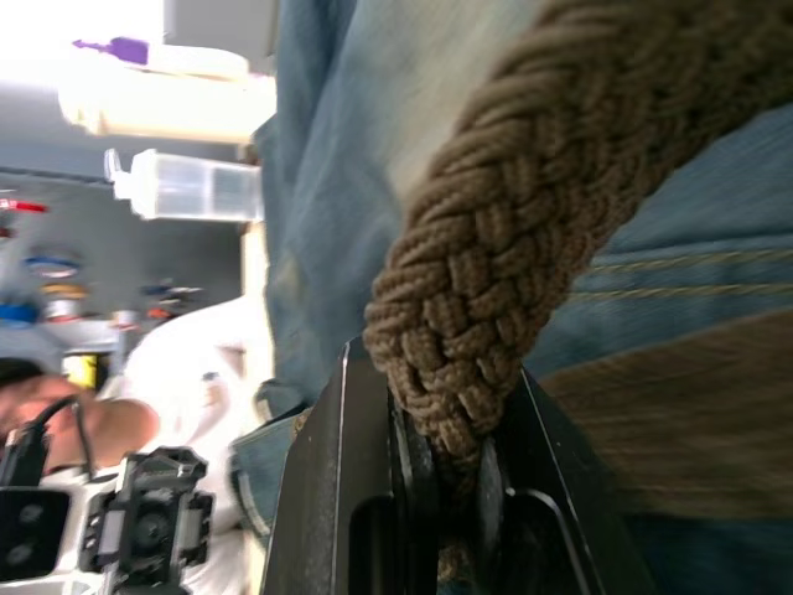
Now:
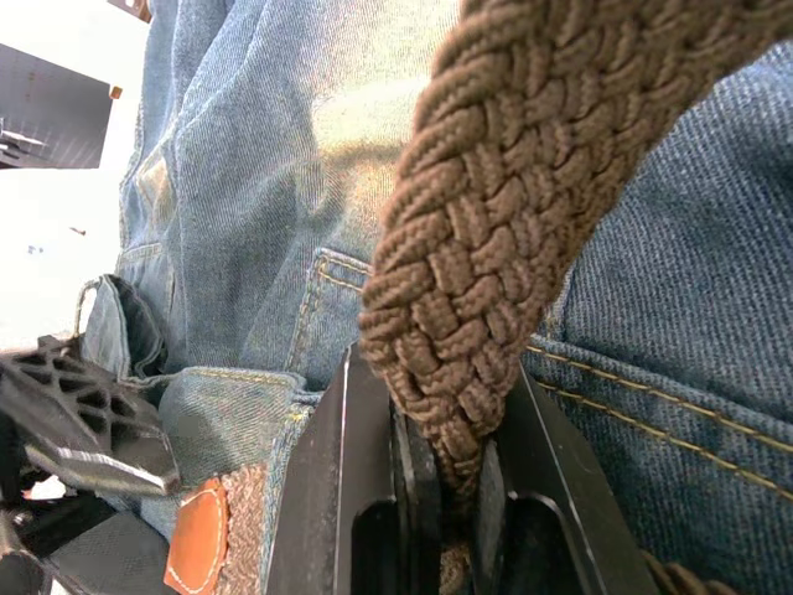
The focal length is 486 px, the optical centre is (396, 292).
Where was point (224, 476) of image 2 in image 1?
hidden
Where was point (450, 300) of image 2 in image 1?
moved
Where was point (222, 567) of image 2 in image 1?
hidden
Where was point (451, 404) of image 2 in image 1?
moved
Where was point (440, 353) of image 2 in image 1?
moved
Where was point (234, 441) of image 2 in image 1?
hidden
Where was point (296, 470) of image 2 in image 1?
on the gripper
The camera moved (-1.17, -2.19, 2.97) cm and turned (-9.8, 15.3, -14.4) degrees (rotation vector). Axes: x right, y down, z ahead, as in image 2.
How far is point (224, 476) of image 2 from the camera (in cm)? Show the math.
In image 1: hidden, so can't triangulate
Depth by eye ≈ 14.6 cm
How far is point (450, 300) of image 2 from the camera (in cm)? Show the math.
In image 1: it moved, so can't triangulate
Depth by eye ≈ 5.9 cm
